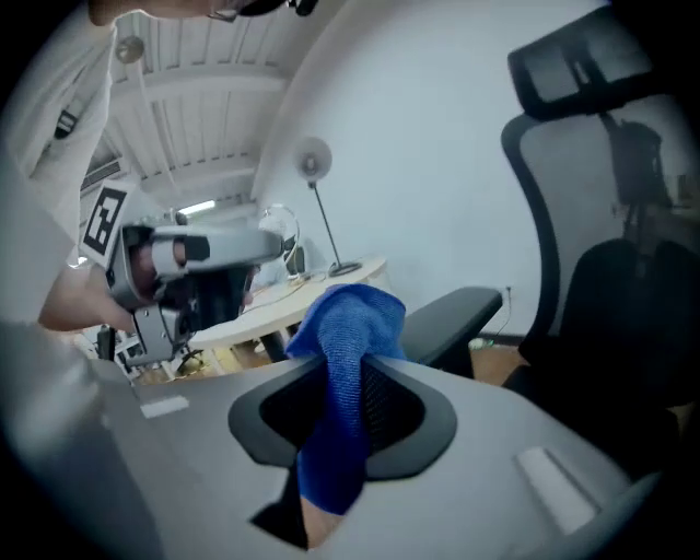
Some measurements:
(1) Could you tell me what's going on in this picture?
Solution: A fisheye view shows a blue cloth held in a dark gripper at the bottom, with a person's hand holding another device on the left, and a table and a black office chair in a white-walled room.
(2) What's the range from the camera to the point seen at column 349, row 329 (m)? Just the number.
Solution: 0.09
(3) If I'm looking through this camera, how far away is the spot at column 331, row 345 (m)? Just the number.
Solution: 0.09
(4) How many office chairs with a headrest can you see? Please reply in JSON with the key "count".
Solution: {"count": 1}
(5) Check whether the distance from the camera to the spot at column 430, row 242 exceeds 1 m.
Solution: nope
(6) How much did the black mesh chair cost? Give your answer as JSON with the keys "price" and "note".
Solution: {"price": null, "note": "The photo doesn't show what the chair cost, so I can't tell."}
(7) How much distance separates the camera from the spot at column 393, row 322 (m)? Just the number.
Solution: 0.11
